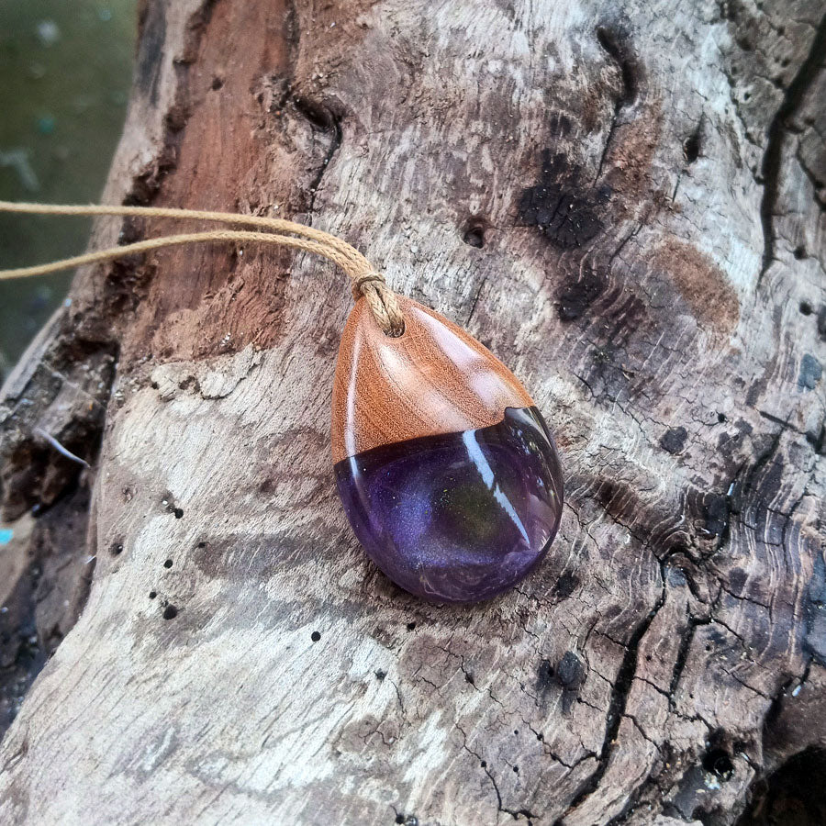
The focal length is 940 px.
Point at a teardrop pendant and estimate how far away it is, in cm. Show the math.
Pixel: (441, 459)
Endpoints: (362, 299), (499, 591)
Span in the image = √((499 − 362)² + (591 − 299)²) = 323 px
True span ≈ 4.0 cm
Distance = focal length × true span ÷ span in the image = 940 × 4.0 ÷ 323 = 11.6 cm
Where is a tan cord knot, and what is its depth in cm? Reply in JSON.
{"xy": [384, 306], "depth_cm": 12.2}
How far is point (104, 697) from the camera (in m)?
0.111
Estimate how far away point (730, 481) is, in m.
0.129
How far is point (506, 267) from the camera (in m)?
0.133
